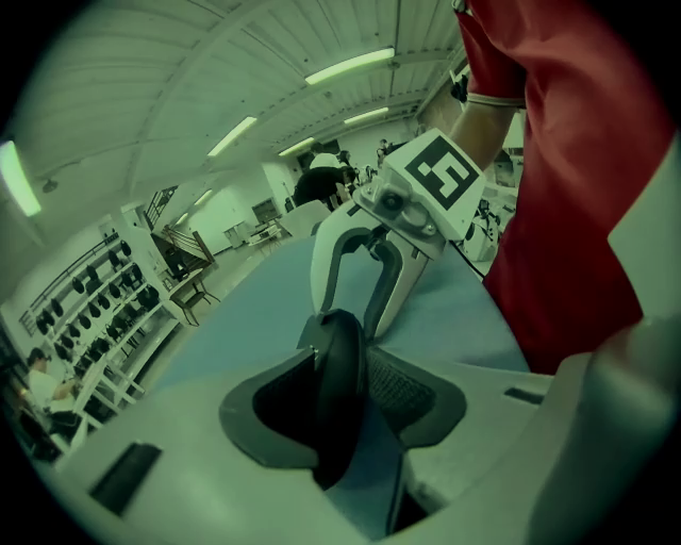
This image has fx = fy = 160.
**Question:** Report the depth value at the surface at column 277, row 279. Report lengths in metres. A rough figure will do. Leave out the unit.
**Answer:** 0.42

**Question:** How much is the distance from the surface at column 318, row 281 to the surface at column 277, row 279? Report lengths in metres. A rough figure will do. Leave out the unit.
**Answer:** 0.32

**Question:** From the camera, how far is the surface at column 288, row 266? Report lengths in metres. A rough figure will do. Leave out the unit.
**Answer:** 0.46

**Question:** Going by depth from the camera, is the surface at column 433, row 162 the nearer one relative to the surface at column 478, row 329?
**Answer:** yes

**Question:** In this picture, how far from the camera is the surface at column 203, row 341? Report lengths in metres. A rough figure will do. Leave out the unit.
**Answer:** 0.29

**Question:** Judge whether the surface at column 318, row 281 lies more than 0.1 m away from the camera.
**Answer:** yes

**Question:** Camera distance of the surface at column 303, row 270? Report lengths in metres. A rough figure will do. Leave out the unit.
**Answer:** 0.41

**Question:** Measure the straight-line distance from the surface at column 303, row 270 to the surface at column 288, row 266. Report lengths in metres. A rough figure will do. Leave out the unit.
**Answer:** 0.08

